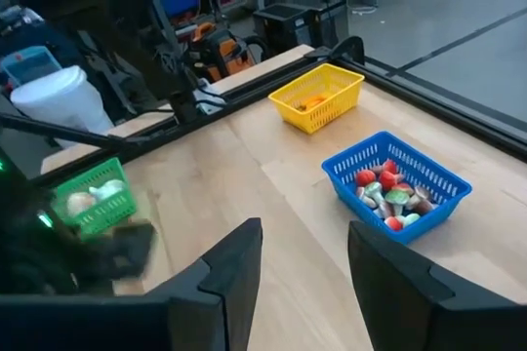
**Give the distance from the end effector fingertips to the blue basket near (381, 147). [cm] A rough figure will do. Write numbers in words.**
thirty-nine centimetres

